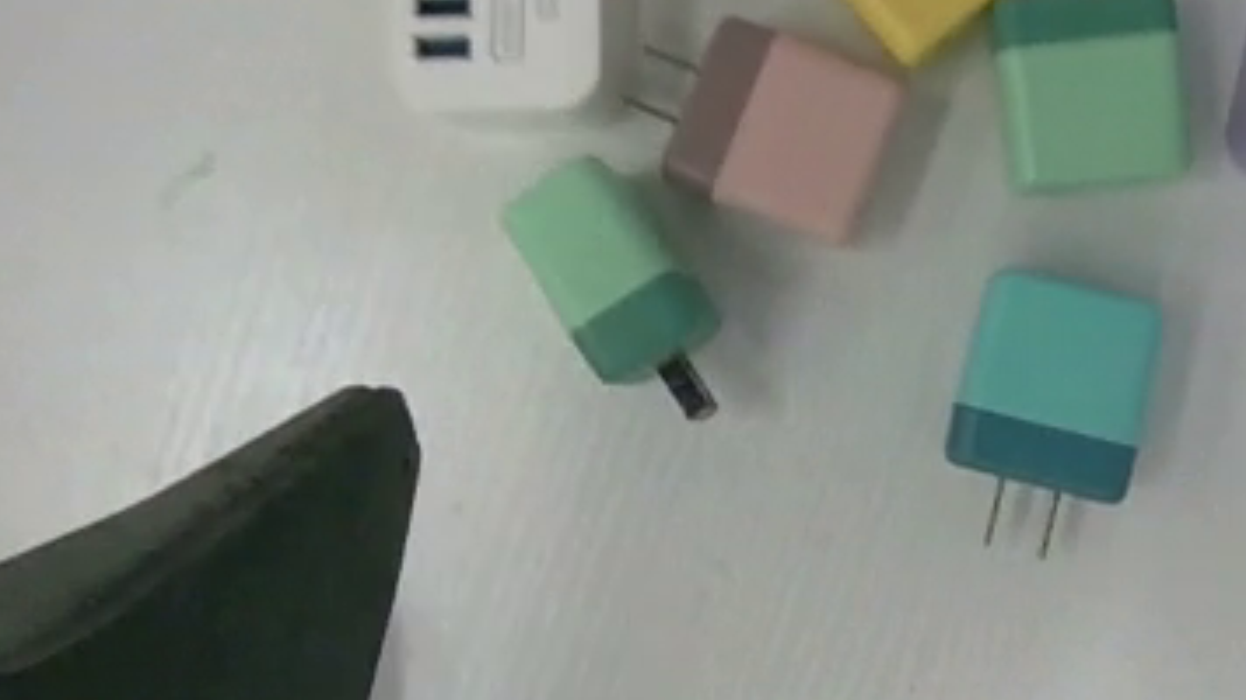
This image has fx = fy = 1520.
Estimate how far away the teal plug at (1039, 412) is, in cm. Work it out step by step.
Actual size ≈ 4.0 cm
Endpoints: (959, 392), (1139, 437)
Size in pixels = √((1139 - 959)² + (437 - 392)²) = 186 px
Distance from the camera = focal length × actual size / size in pixels = 1520 × 4.0 / 186 = 32.7 cm
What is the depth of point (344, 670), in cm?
13.0
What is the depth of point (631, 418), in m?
0.361
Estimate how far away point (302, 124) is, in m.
0.371
